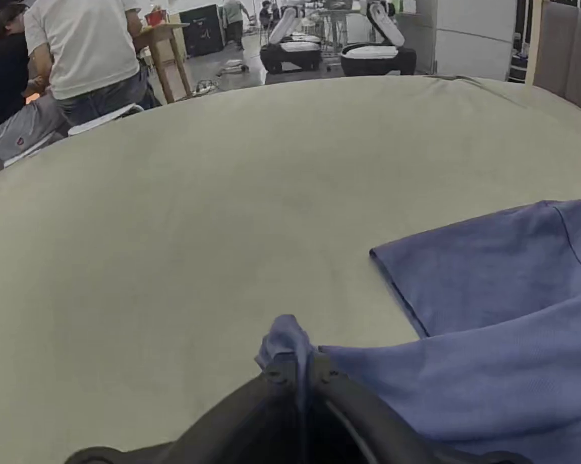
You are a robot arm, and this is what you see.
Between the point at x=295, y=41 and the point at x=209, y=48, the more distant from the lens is the point at x=209, y=48.
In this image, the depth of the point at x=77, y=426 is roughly 12.7 centimetres.
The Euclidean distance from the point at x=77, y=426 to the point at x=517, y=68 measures 406.6 centimetres.
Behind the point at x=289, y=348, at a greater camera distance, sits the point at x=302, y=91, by 48.6 centimetres.
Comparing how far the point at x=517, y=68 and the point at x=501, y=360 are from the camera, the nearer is the point at x=501, y=360.
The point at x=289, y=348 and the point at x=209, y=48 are 743.2 centimetres apart.
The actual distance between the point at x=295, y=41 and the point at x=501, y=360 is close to 363.7 centimetres.
